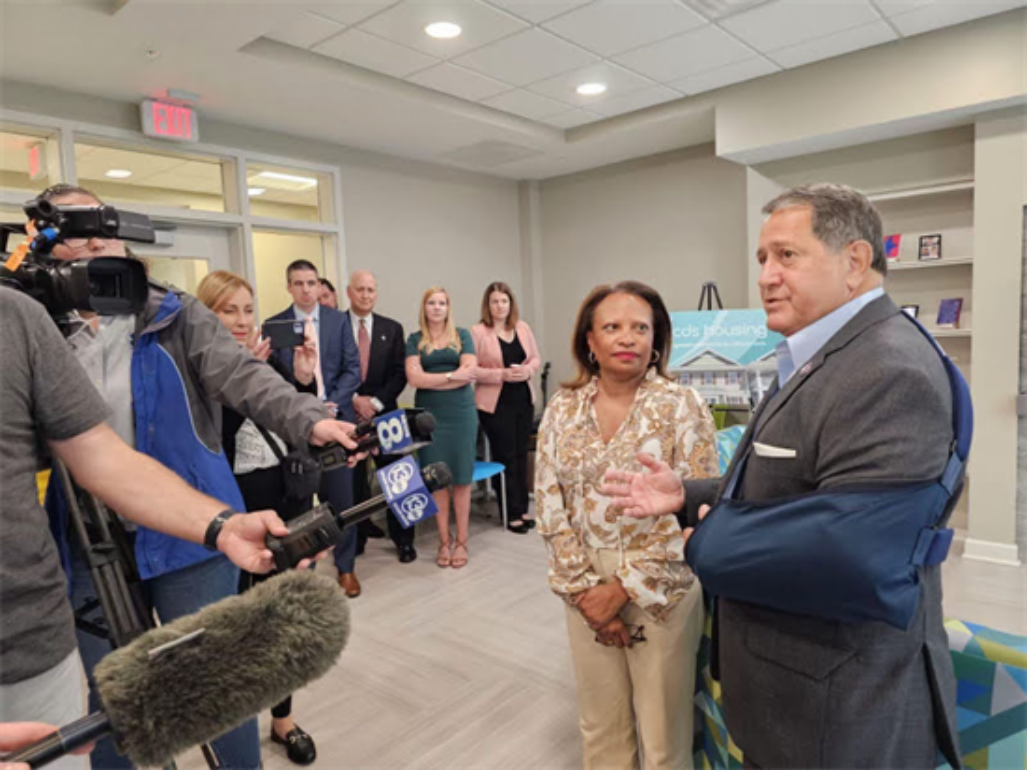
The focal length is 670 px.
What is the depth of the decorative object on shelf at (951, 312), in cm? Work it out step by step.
Endpoints: (951, 297), (951, 327)
Real size ≈ 17.7 cm
Size in pixels = 327 - 297 = 30 px
Distance = focal length · real size / size in pixels = 670 · 17.7 / 30 = 395.3 cm
